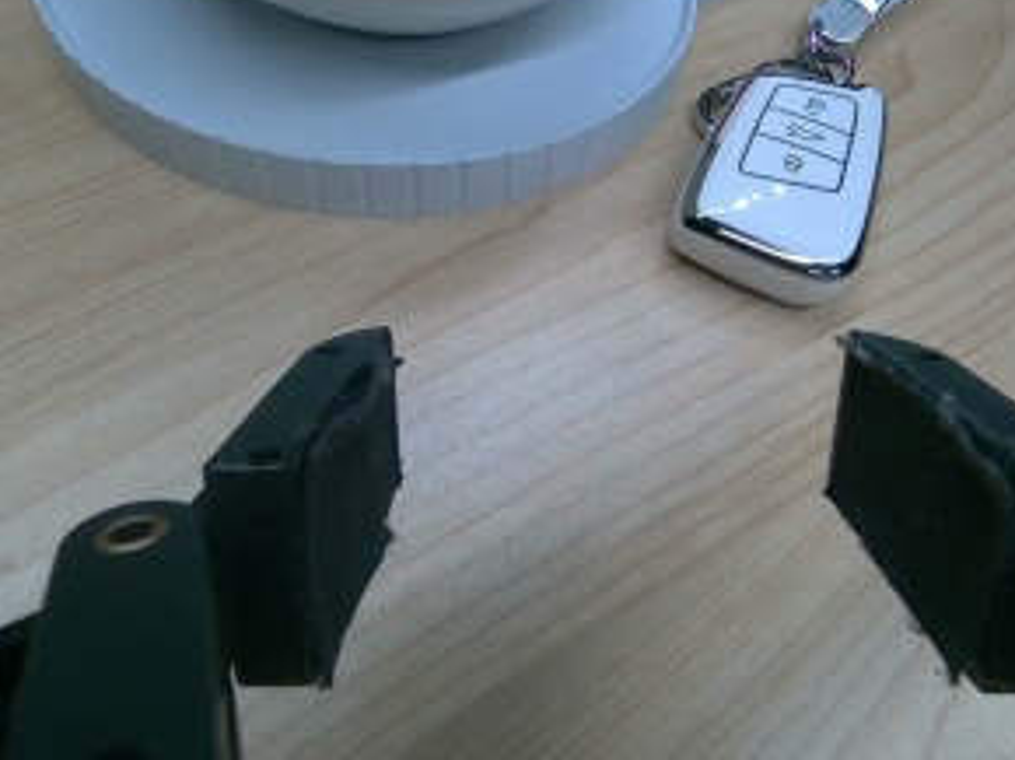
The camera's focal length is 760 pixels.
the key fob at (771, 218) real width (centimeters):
4
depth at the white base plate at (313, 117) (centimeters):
16
